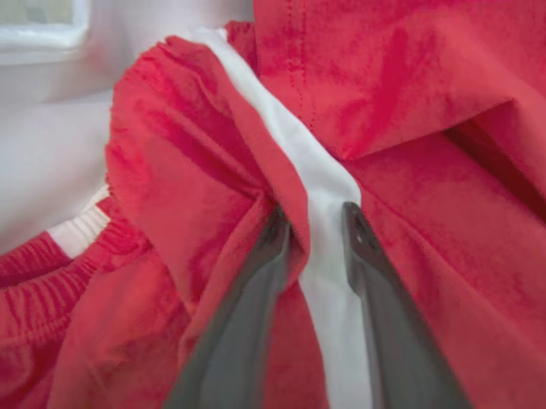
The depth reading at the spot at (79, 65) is 95 mm.
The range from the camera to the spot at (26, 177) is 101 mm.
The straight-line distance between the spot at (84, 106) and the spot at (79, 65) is 15 mm.
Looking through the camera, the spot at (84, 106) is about 104 mm away.
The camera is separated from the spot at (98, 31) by 92 mm.
